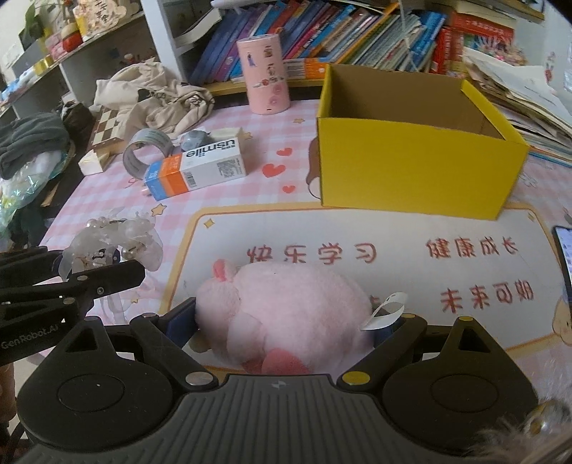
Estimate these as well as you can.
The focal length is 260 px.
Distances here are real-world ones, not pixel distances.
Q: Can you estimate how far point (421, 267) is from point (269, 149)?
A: 29.3 centimeters.
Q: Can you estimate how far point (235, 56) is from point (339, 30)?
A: 25.9 centimeters.
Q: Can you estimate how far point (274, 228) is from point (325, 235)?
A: 6.0 centimeters.
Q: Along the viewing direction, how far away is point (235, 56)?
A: 54.2 centimeters.
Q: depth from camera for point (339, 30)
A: 46.3 centimeters.
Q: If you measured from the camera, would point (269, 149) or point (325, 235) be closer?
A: Point (325, 235).
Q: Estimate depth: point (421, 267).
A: 24.8 centimeters.
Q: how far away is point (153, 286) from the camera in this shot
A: 28.3 centimeters.
